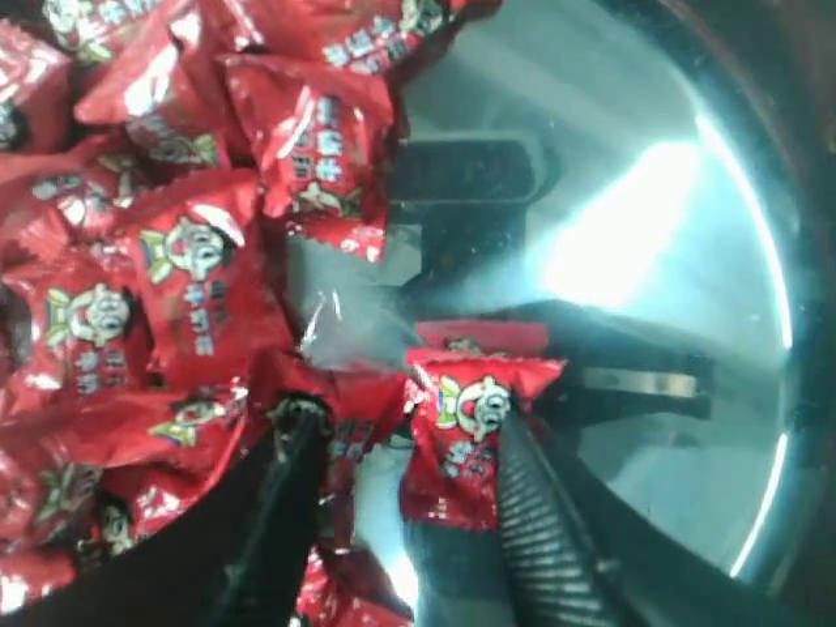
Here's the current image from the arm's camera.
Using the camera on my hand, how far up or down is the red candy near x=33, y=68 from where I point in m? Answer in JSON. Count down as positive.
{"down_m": -0.068}
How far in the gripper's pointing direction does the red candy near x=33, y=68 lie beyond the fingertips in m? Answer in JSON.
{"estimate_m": 0.011}
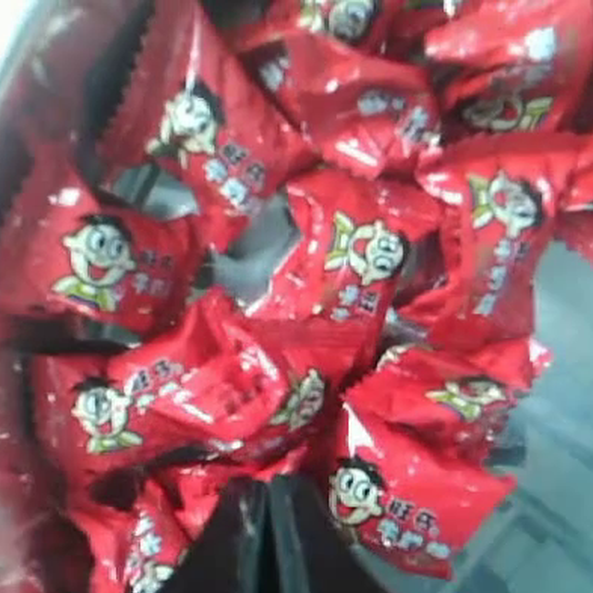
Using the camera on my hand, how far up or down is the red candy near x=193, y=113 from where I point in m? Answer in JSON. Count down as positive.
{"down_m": -0.063}
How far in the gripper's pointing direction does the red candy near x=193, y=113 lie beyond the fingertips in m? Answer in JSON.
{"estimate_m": 0.029}
